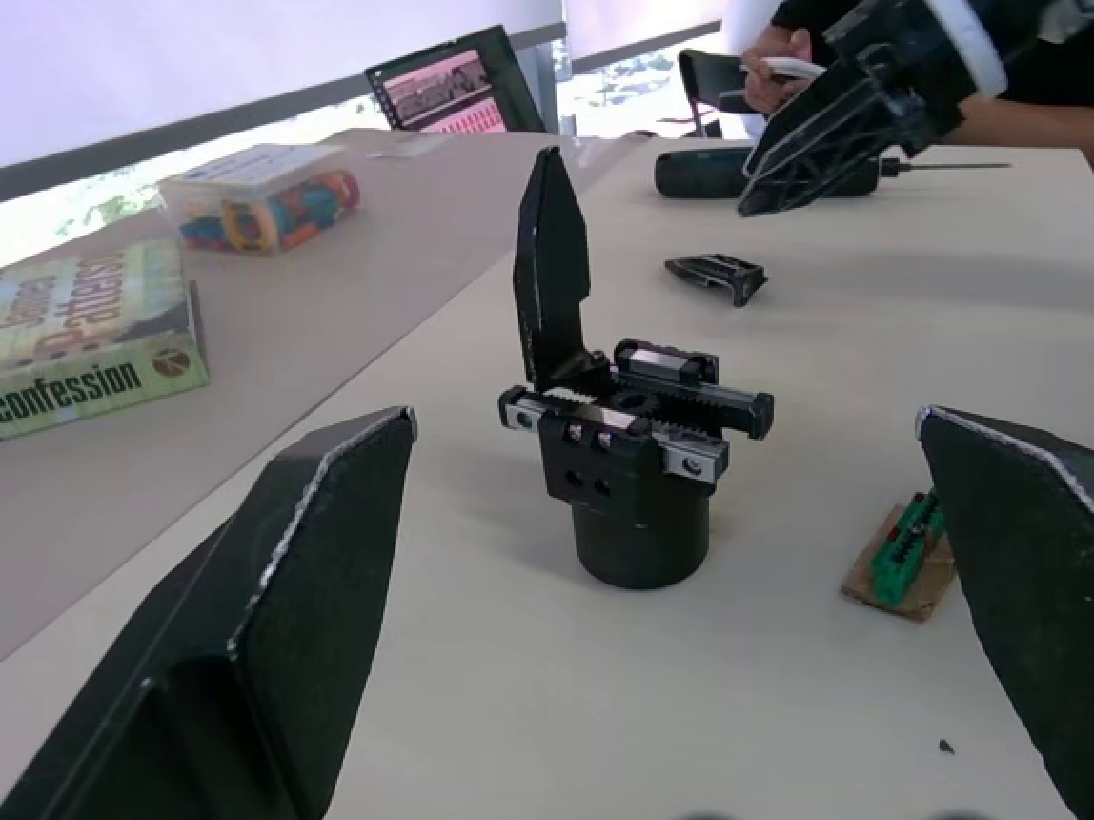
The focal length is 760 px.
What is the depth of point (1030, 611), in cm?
7.8
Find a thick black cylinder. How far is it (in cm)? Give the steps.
Pixel: (637, 557)
Opposite edges: (578, 551), (707, 536)
Apparent size = √((707 - 578)² + (551 - 536)²) = 130 px
Actual size ≈ 4.3 cm
Depth = focal length × actual size / apparent size = 760 × 4.3 / 130 = 25.1 cm
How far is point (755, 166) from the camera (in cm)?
34.6
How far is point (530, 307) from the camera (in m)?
0.225
